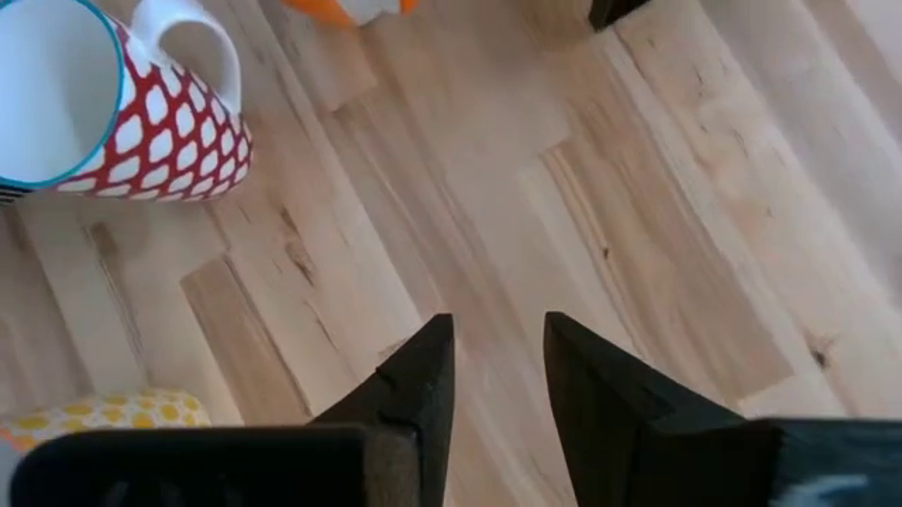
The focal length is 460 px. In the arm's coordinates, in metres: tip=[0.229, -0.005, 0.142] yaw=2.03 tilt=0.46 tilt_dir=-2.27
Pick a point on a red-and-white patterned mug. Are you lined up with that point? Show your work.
Red-and-white patterned mug: at (120, 106)
Where the gripper would land: (531, 304)
Gap right in the picture ≈ -0.158 m
Gap up in the picture ≈ 0.082 m
Picture right, in the arm's axes = (cos(yaw), sin(yaw)) = (cos(2.03), sin(2.03)) = (-0.443, 0.896)
Picture up, in the arm's axes = (-sin(yaw), cos(yaw)) = (-0.896, -0.443)
Move = gap right × picture right + gap up × picture up = -0.158 × (-0.443, 0.896) + 0.082 × (-0.896, -0.443) = (-0.003, -0.178) m
New position = tip + move = (0.229, -0.005) + (-0.003, -0.178) = (0.226, -0.183) m
Length of the move = √((-0.003)² + (-0.178)²) = 0.178 m
Lined up (within 0.02 m)? 0.178 ≥ 0.02, so no
